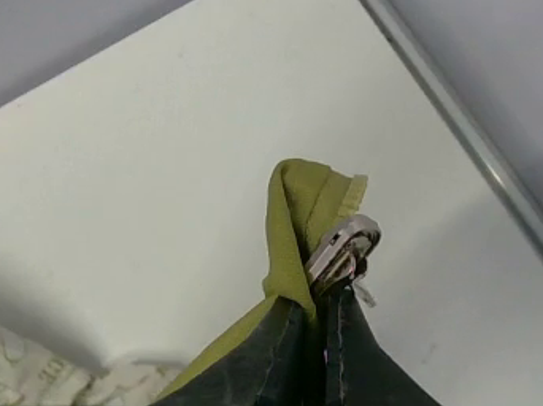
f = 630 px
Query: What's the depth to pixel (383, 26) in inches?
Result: 21.1 inches.
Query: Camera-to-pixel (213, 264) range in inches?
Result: 19.7 inches.
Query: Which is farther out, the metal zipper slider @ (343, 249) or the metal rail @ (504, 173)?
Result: The metal rail.
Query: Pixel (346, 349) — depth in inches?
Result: 3.9 inches.
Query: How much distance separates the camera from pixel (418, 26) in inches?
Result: 21.0 inches.
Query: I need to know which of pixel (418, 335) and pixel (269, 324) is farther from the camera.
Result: Pixel (418, 335).
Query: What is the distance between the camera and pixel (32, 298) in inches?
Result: 19.6 inches.
